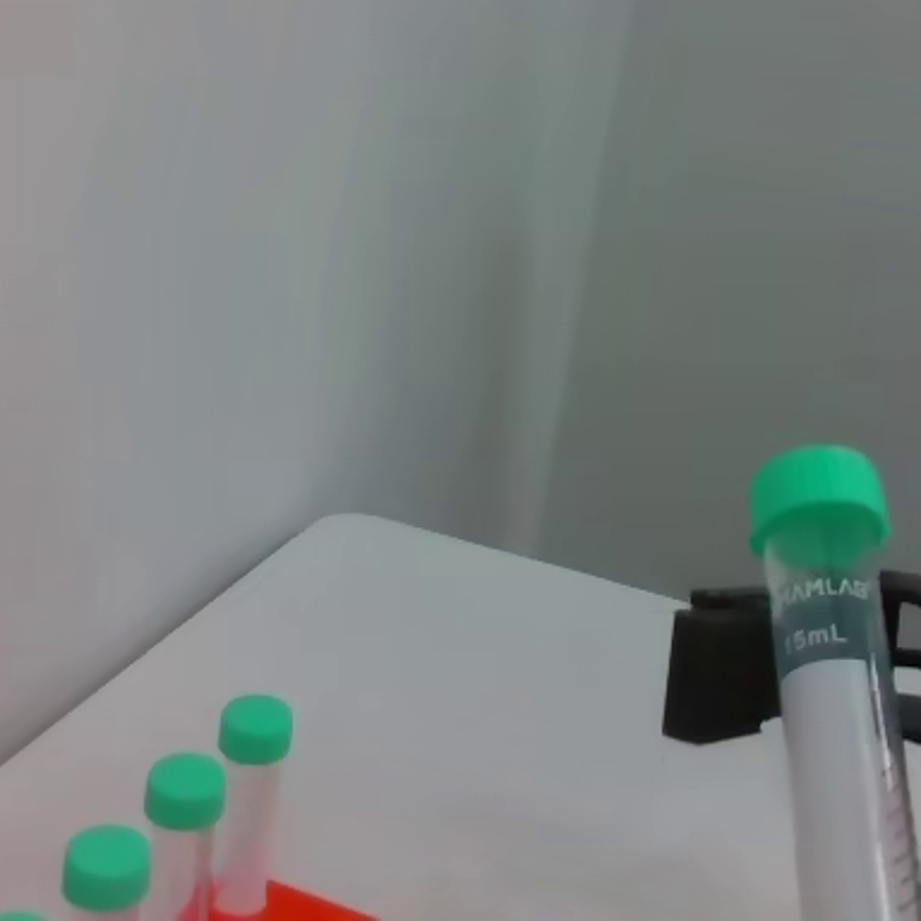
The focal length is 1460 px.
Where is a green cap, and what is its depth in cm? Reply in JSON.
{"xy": [255, 723], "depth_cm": 49.2}
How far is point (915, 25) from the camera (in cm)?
108.6
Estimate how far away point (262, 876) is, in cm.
50.6
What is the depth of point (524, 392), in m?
1.153
